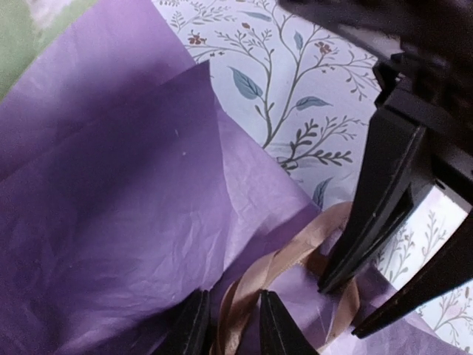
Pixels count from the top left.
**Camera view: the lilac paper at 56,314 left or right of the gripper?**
left

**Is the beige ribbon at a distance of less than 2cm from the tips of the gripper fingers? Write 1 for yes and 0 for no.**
1

